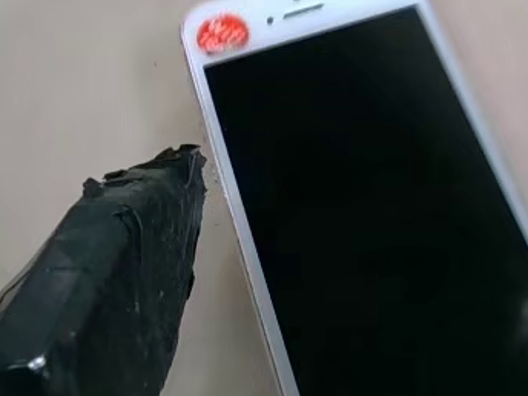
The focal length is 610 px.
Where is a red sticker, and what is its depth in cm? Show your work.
Location: (224, 31)
Edge pixels: (196, 39), (245, 27)
Apparent size = √((245 - 196)² + (39 - 27)²) = 50 px
Actual size ≈ 1.2 cm
Depth = focal length · actual size / apparent size = 610 · 1.2 / 50 = 14.6 cm
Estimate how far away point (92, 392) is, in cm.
6.2
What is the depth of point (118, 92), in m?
0.147
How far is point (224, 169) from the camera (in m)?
0.131
